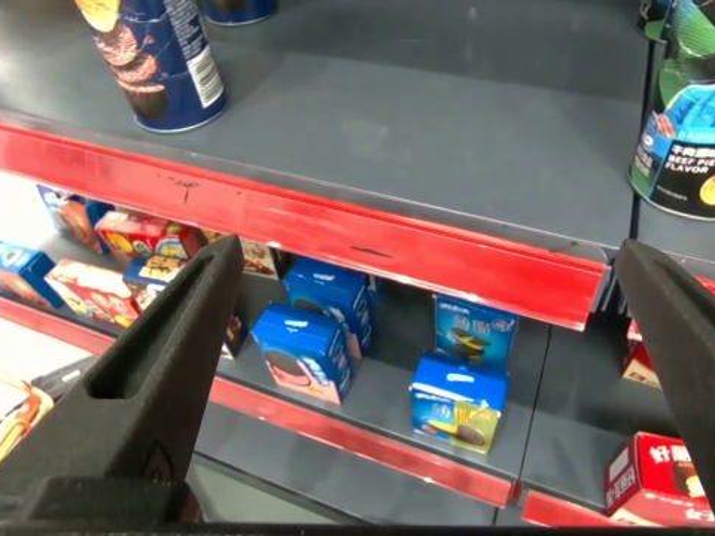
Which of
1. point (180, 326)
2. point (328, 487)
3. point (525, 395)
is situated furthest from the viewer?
point (328, 487)

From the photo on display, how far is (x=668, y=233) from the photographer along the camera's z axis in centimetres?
23.6

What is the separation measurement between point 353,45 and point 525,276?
249 mm

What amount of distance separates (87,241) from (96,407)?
880 millimetres

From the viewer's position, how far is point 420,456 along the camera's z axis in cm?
56.7

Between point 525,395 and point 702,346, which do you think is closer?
point 702,346

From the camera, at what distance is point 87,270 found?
2.281 ft

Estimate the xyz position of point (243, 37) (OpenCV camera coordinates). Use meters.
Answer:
(-0.097, -0.199, 0.426)

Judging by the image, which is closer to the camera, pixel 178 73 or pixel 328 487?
pixel 178 73

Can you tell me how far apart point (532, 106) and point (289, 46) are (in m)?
0.208

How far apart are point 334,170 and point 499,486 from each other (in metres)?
0.438

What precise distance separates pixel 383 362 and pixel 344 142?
1.235 ft

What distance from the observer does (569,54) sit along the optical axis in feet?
1.152

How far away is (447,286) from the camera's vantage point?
0.927 feet

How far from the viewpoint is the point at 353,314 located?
22.65 inches

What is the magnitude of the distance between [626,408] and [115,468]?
0.627 meters

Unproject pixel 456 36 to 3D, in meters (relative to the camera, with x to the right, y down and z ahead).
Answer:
(0.081, -0.188, 0.386)

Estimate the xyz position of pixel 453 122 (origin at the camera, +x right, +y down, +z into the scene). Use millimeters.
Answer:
(64, -96, 316)

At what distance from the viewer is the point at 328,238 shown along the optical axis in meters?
0.303

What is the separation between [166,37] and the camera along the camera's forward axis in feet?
0.972

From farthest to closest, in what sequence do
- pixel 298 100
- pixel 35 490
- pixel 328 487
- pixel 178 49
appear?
pixel 328 487, pixel 298 100, pixel 178 49, pixel 35 490

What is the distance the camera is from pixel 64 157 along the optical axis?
365 mm

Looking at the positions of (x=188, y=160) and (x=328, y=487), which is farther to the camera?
(x=328, y=487)
